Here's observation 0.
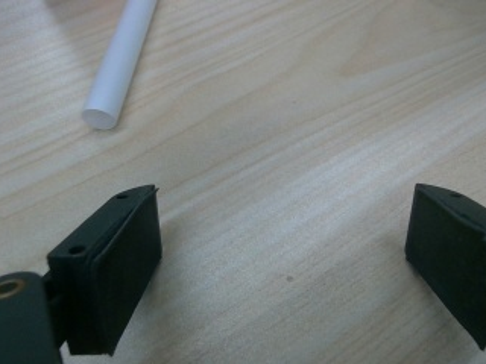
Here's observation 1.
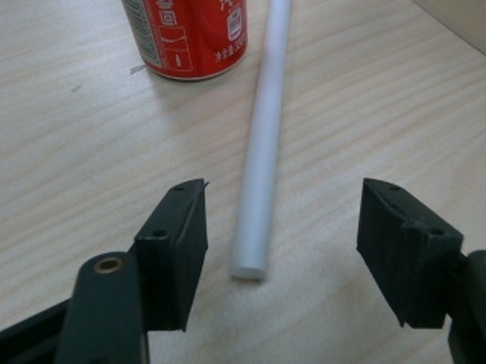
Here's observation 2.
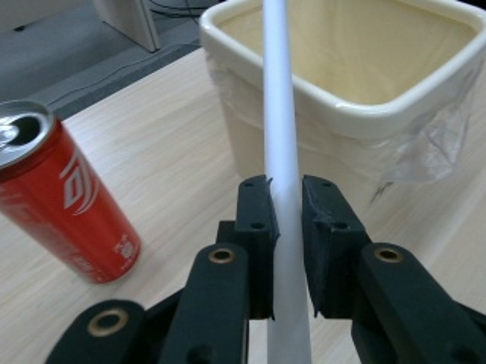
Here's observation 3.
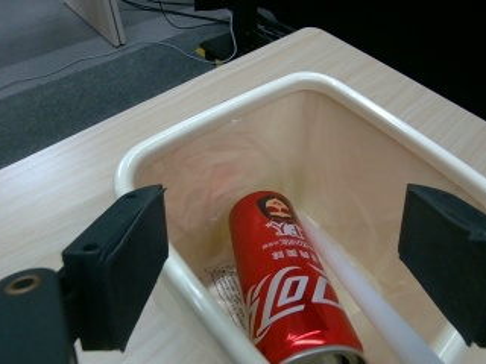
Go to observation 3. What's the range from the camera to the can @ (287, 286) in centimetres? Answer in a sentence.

The can @ (287, 286) sits 17.9 cm from the camera.

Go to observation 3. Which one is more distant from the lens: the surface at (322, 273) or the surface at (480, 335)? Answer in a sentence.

Given the surface at (322, 273) and the surface at (480, 335), the farther one from the lens is the surface at (322, 273).

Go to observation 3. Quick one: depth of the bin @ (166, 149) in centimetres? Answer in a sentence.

The distance between the camera and the bin @ (166, 149) comes out to 17.2 cm.

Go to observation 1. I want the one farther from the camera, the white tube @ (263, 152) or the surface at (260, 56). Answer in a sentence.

Depth comparison of the white tube @ (263, 152) and the surface at (260, 56): the farther is the surface at (260, 56).

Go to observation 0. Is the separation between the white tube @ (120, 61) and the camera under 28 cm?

yes

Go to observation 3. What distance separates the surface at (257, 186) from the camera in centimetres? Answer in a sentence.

Measured from the camera, the surface at (257, 186) is 25.8 cm away.

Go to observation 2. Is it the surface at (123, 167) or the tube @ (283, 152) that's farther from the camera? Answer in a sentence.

Looking at the surface at (123, 167) and the tube @ (283, 152), the one further back is the surface at (123, 167).

